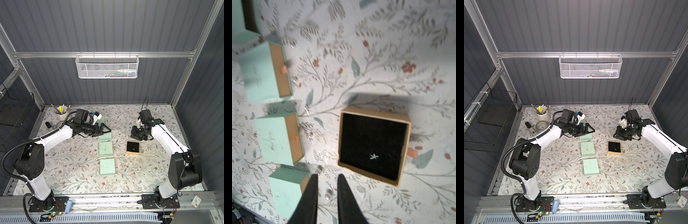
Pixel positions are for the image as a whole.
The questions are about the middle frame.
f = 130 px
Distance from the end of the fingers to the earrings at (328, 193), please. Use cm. Approximately 19.8 centimeters.
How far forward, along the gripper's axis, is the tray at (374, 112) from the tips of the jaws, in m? Approximately 0.100 meters.
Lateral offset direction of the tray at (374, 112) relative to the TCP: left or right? Right.
